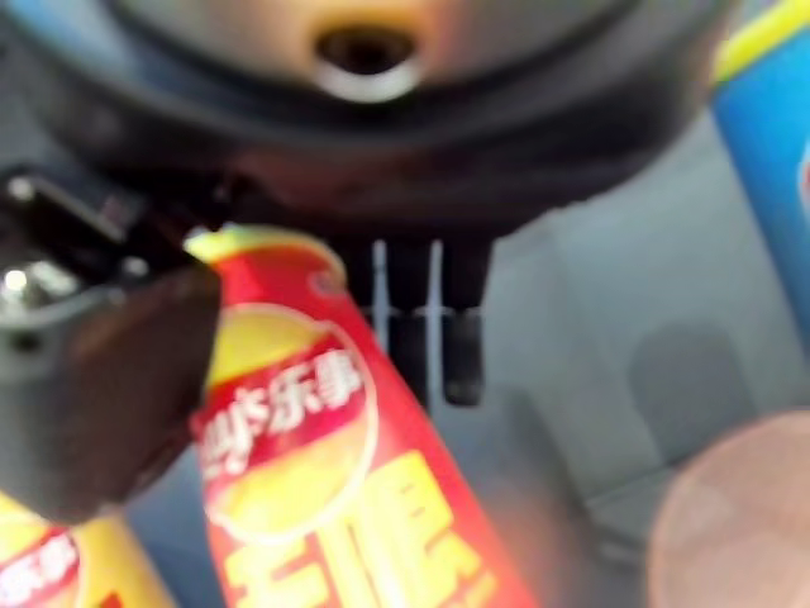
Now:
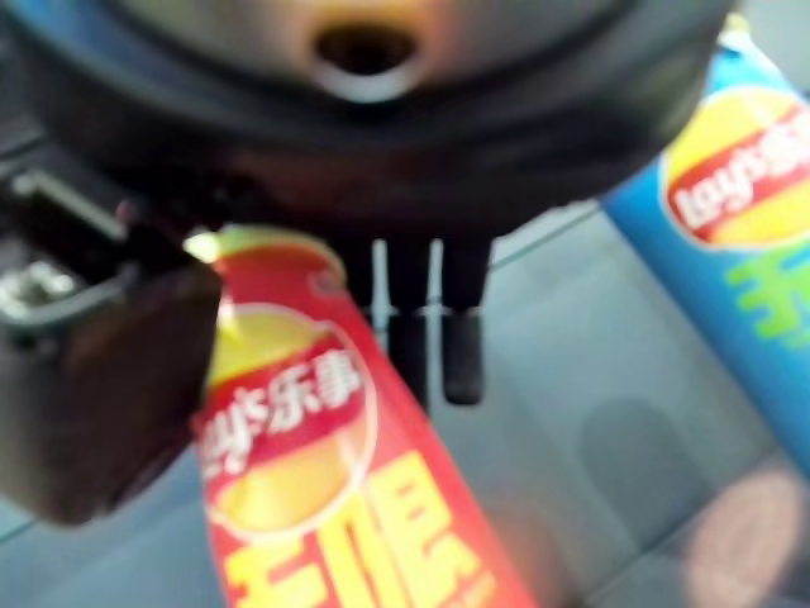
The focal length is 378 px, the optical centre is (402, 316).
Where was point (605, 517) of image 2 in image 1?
[633, 428]
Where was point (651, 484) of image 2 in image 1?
[687, 405]
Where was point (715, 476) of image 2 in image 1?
[757, 404]
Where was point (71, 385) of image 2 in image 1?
on the gripper
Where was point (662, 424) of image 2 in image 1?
[718, 351]
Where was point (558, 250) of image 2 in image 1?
hidden
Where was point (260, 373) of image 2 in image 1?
moved
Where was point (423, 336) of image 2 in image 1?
on the gripper
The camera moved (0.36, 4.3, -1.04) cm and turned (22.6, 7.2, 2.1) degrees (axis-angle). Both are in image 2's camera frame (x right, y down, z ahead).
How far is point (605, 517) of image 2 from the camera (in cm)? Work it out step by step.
In image 1: (633, 428)
Lens distortion: small
Without the rotation = (633, 428) rotated by (-22.6, -7.2, -2.1) degrees = (620, 596)
Shift in y = 596 - 517 = 79 px
Pixels from centre = 596 - 316 = 280 px
Depth = (focal length × move down - pixels from centre × move ahead) / shift = (378 × 4.3 - 280 × (-1.04)) / 79 = (1625.4 - (-291.2)) / 79 = 1916.6 / 79 = 24.3 cm
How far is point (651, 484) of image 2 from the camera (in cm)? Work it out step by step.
In image 1: (687, 405)
Lens distortion: small
Without the rotation = (687, 405) rotated by (-22.6, -7.2, -2.1) degrees = (667, 559)
Shift in y = 559 - 484 = 75 px
Pixels from centre = 559 - 316 = 243 px
Depth = (focal length × move down - pixels from centre × move ahead) / shift = (378 × 4.3 - 243 × (-1.04)) / 75 = (1625.4 - (-252.72)) / 75 = 1878.12 / 75 = 25.0 cm
